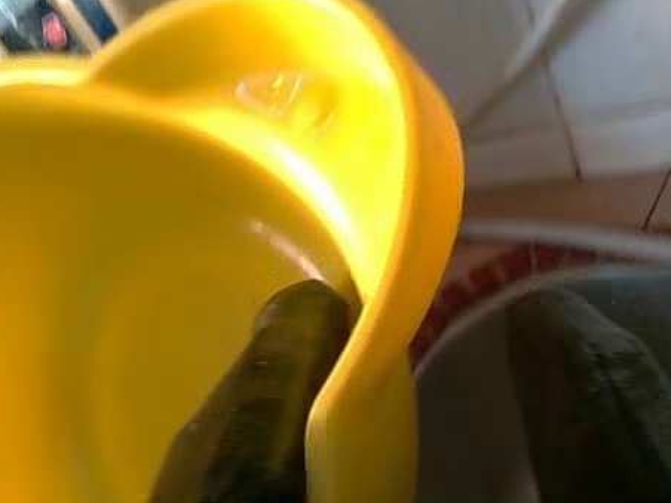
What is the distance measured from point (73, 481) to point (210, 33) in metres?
0.116

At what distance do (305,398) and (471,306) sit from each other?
0.885 feet

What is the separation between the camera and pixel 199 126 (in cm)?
10.1

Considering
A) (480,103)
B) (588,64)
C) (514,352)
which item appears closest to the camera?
(514,352)

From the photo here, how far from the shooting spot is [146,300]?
0.464 feet

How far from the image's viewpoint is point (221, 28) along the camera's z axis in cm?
8.7

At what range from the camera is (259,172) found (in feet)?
0.336

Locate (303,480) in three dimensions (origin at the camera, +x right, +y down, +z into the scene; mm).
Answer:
(-3, 23, 59)

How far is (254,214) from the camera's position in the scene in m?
0.115

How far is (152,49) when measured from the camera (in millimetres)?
92

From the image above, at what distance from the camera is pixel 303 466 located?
0.194 ft

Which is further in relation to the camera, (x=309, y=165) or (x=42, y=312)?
(x=42, y=312)

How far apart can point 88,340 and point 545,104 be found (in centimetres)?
29.6

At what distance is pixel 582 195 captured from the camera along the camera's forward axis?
33.9cm

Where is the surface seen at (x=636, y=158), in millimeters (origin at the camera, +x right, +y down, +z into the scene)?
(174, -55, 335)

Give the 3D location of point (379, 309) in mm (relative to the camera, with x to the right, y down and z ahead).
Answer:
(4, 6, 62)

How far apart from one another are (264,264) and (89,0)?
0.215 metres

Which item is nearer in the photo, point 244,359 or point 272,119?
point 244,359

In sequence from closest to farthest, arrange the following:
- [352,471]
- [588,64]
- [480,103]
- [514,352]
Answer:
[352,471], [514,352], [588,64], [480,103]

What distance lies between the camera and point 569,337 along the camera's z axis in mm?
74

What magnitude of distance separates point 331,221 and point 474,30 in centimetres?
29.7

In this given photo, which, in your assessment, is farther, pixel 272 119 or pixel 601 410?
pixel 272 119

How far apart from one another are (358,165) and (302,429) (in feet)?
0.132
